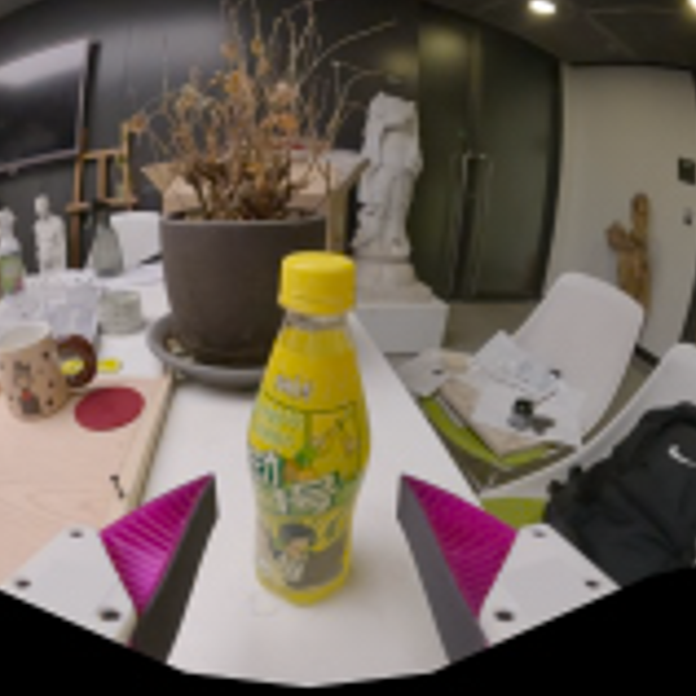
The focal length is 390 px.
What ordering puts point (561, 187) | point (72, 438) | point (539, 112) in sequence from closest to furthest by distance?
point (72, 438)
point (539, 112)
point (561, 187)

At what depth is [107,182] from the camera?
1984 millimetres

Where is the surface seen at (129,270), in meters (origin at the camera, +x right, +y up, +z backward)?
(-0.596, 0.212, -0.926)

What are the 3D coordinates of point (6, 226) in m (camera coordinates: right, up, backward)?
(-0.800, 0.287, -0.601)

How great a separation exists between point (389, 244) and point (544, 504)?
71.19 inches

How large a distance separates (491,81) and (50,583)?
12.340 feet

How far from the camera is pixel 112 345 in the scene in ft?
1.748

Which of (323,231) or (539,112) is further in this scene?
(539,112)

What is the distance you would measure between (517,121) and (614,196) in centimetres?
113.6

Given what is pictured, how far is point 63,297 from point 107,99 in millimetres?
2073

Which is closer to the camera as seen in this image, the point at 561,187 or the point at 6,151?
the point at 6,151

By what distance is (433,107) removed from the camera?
260.9cm

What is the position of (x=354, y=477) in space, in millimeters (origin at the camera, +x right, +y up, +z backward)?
(4, -64, -182)

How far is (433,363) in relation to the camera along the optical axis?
1189 mm

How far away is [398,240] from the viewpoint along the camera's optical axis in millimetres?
2264

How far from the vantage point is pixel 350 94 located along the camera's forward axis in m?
2.242

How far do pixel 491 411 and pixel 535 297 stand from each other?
328.6 cm

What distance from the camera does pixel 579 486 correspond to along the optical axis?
0.631 m

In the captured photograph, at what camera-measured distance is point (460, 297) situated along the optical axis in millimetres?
3422

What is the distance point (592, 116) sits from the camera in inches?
103.22

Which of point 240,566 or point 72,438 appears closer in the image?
point 240,566

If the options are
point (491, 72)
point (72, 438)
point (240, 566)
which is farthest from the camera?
point (491, 72)

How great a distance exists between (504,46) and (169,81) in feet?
9.568
